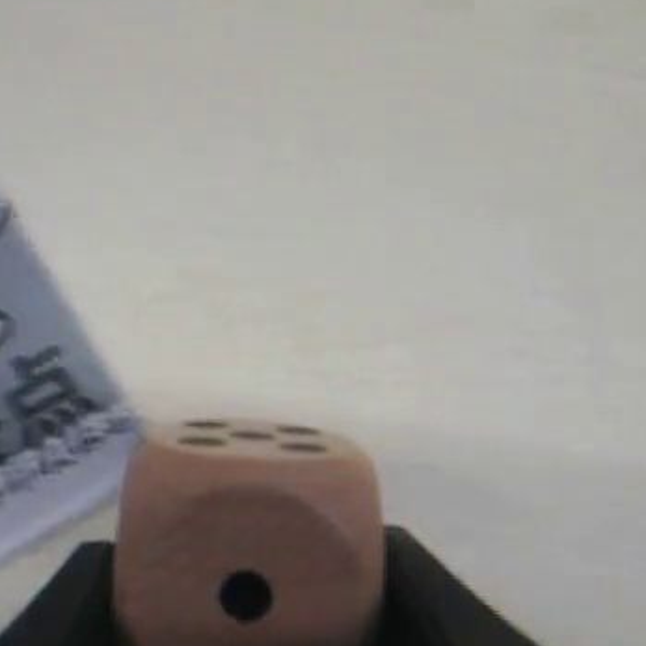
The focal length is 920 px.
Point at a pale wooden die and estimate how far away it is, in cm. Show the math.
Location: (250, 542)
Edges: (114, 569), (382, 569)
Apparent size = 382 - 114 = 268 px
True size: about 3.0 cm
Depth = focal length * true size / apparent size = 920 * 3.0 / 268 = 10.3 cm
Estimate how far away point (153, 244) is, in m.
0.175
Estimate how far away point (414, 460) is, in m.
0.172
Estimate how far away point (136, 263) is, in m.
0.174
